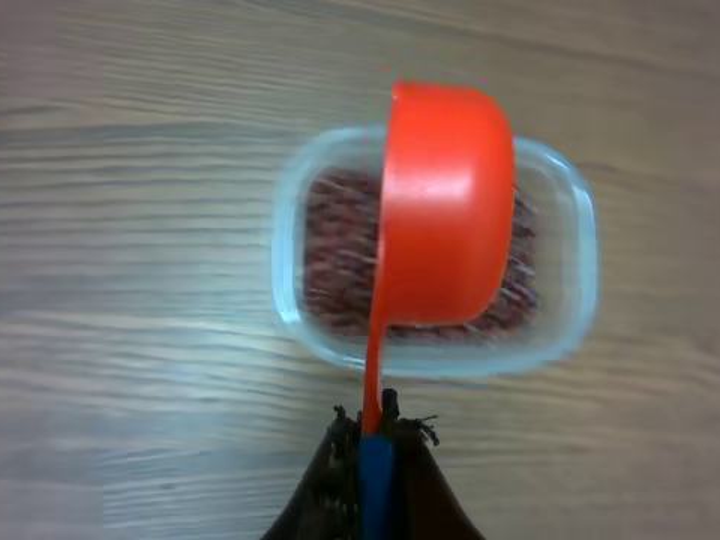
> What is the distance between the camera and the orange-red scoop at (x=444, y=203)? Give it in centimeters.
9.2 cm
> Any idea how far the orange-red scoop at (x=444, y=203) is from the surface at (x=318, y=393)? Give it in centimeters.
22.0 cm
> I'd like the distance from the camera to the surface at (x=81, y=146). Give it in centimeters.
29.1 cm
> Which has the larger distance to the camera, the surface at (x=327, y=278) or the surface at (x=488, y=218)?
the surface at (x=327, y=278)
